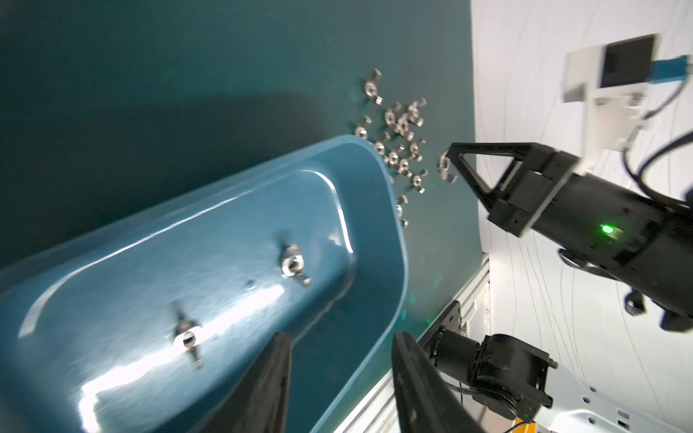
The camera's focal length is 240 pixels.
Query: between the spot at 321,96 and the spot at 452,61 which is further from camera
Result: The spot at 452,61
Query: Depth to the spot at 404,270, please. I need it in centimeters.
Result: 23.1cm
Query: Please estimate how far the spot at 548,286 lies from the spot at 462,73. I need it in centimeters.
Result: 46.5cm
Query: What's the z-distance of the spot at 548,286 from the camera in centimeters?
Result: 53.3cm
